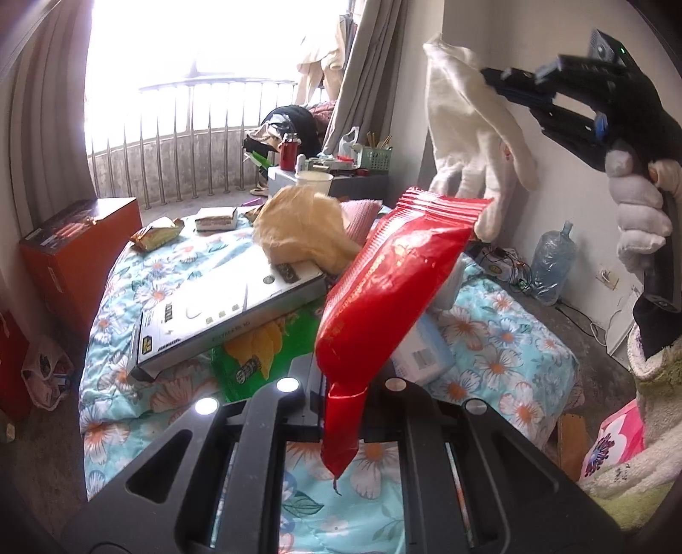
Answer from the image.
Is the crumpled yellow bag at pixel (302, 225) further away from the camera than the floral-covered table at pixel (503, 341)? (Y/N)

N

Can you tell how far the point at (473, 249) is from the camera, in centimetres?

135.9 cm.

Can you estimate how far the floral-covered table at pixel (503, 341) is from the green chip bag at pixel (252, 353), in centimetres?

29.4 cm

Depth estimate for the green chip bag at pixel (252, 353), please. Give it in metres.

Looks like 0.202 m.

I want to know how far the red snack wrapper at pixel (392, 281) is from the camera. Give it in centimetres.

Looks like 6.4 cm.

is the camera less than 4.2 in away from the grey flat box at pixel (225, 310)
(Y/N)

N

